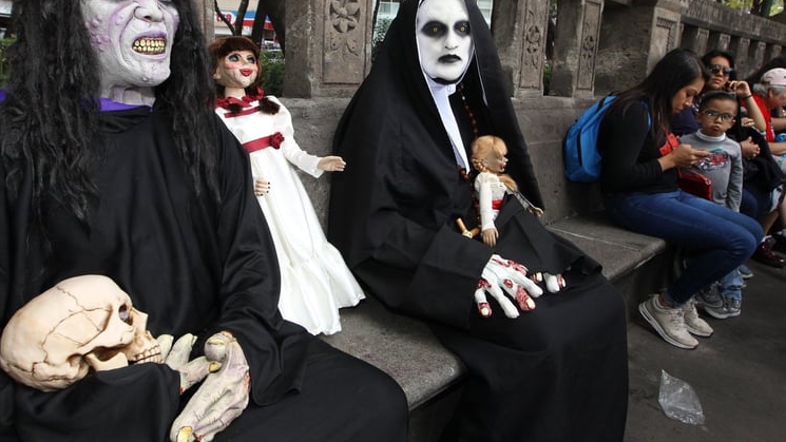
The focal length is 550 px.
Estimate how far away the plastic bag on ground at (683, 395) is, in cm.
285.7
